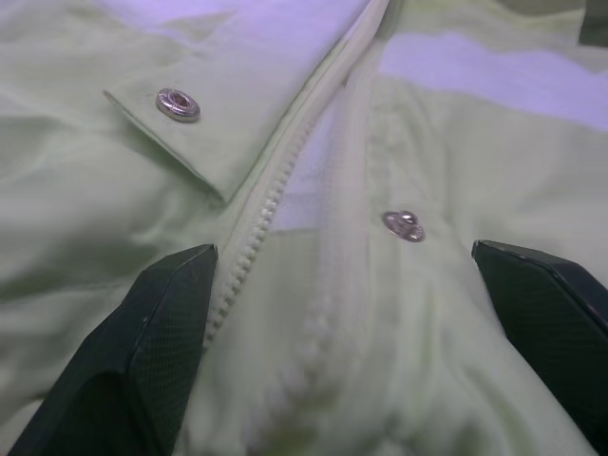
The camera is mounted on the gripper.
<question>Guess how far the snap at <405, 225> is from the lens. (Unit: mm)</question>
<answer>98 mm</answer>
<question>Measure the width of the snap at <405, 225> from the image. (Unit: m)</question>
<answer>0.012 m</answer>
